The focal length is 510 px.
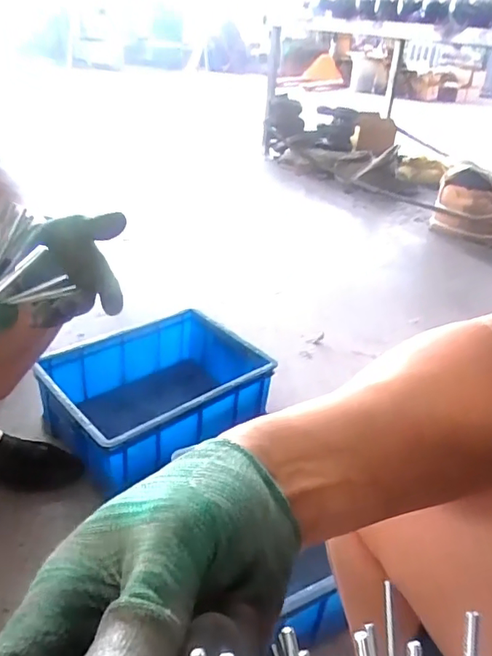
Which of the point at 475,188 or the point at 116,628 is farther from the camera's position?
the point at 475,188

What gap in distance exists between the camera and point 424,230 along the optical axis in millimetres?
2247

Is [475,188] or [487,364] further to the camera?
[475,188]

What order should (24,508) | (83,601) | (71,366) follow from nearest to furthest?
1. (83,601)
2. (24,508)
3. (71,366)

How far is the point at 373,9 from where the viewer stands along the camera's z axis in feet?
7.928

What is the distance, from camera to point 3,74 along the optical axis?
71.1 cm

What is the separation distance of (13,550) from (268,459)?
2.380 ft

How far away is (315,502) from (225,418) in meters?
0.773

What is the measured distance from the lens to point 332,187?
9.255ft

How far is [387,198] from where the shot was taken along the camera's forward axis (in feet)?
8.985

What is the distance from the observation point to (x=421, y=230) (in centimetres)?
232.1

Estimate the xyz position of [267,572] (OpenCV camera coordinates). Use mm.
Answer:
(9, 100, 209)

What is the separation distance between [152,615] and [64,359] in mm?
955

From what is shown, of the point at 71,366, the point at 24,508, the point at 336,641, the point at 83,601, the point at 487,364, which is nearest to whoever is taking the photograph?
the point at 83,601

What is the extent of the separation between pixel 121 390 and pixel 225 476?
38.97 inches

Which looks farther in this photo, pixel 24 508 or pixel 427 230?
pixel 427 230

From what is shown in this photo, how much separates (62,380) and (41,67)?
2.074 feet

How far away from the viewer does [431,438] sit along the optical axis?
292 millimetres

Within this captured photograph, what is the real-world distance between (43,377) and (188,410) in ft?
0.912

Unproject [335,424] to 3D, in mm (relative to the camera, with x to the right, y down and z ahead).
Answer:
(48, 52, 278)

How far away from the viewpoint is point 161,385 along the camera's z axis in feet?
3.910

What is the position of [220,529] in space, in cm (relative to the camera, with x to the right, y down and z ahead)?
(-0.9, 7.3, 18.6)

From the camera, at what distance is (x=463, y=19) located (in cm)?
203.8
